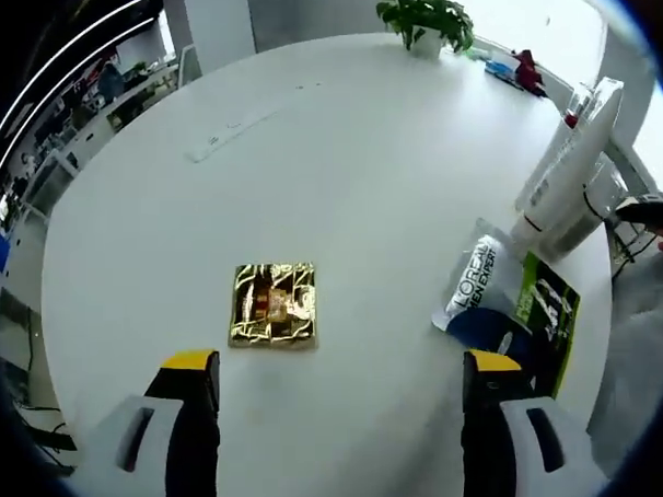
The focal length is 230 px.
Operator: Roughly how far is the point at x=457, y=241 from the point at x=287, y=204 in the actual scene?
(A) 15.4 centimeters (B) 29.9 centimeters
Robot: A
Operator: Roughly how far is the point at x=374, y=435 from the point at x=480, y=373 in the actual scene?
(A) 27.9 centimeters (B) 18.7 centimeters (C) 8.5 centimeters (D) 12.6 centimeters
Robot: C
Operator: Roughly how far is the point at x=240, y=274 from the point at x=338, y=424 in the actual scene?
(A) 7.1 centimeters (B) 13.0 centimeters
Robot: B
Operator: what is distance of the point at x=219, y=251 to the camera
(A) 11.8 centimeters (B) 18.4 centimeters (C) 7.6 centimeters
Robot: B
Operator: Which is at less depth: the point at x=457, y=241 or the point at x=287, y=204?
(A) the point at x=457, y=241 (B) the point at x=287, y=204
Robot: A
